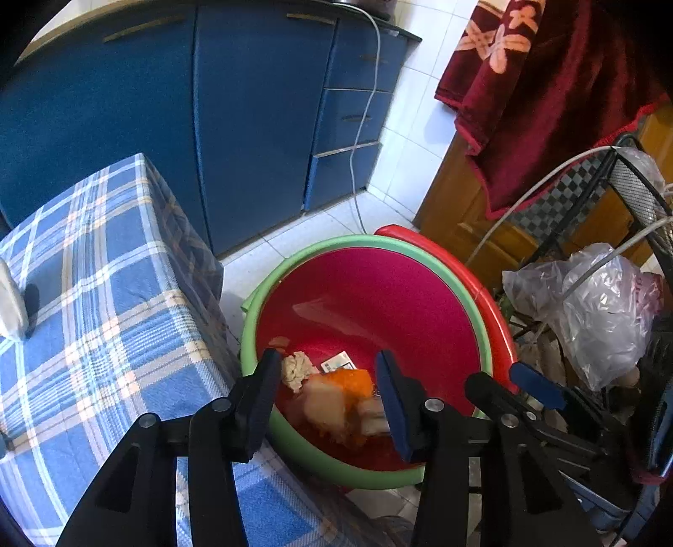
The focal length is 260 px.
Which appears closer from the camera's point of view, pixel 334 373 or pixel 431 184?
pixel 334 373

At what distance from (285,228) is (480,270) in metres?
0.755

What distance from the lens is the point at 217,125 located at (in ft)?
1.484

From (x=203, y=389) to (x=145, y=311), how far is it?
0.194ft

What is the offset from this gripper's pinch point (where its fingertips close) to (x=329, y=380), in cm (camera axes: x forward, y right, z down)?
(22.7, -0.1, 9.8)

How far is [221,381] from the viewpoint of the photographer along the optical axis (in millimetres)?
117

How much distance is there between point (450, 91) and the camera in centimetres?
55.7

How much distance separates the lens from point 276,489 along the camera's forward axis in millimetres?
90

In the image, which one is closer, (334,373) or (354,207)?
(334,373)

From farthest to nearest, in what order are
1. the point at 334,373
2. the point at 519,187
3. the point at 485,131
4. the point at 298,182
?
the point at 298,182 → the point at 519,187 → the point at 485,131 → the point at 334,373

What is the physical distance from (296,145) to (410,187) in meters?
0.561

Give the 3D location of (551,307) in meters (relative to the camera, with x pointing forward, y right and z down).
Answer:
(0.252, 0.293, 0.026)

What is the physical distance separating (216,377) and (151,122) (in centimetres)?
50.3

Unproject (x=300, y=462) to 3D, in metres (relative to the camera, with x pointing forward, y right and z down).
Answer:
(0.137, -0.019, 0.110)

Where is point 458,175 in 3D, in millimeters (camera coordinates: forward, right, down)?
(725, 419, -370)

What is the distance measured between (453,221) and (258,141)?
0.697 m

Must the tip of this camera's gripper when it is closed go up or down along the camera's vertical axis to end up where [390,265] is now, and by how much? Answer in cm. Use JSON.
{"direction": "up", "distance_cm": 6.1}

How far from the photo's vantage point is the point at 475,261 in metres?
0.859

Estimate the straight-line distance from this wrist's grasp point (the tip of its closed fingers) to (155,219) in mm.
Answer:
166

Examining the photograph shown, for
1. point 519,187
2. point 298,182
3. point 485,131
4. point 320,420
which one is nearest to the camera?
point 320,420

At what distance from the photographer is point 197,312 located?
16.3 cm

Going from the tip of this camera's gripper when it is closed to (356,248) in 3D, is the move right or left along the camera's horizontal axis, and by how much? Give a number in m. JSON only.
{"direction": "right", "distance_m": 0.028}

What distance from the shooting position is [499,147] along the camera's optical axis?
0.546m

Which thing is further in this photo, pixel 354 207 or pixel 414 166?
pixel 354 207

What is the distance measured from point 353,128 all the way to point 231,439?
95.6cm

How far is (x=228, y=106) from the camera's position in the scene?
0.432m

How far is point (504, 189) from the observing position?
0.602 m
